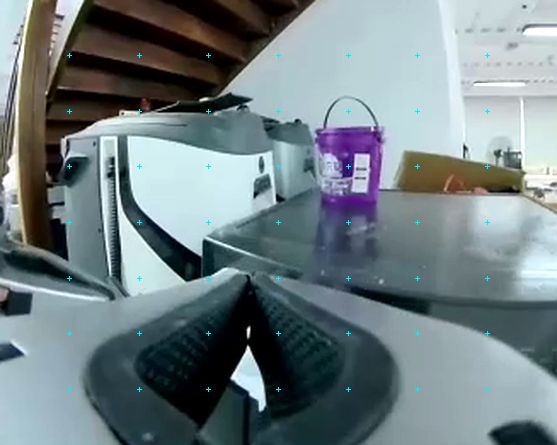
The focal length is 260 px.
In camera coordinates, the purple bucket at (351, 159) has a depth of 53.2 cm.
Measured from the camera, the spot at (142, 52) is 112.9 cm away.
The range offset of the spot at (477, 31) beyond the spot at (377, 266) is 218.4 cm.
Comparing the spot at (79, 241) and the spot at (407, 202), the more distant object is the spot at (79, 241).
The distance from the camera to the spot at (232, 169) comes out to 63.4 cm.
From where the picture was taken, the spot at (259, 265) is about 32.1 cm away.
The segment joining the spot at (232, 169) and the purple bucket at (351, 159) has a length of 29.3 cm.
